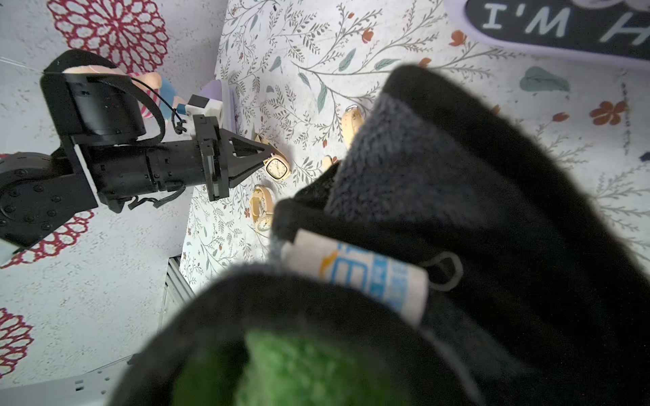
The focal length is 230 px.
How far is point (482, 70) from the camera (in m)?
0.206
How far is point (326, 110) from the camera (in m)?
0.317
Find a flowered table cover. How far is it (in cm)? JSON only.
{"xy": [310, 55], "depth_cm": 33.9}
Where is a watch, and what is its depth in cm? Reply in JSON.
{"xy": [260, 199], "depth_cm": 38.7}
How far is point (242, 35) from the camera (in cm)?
45.4
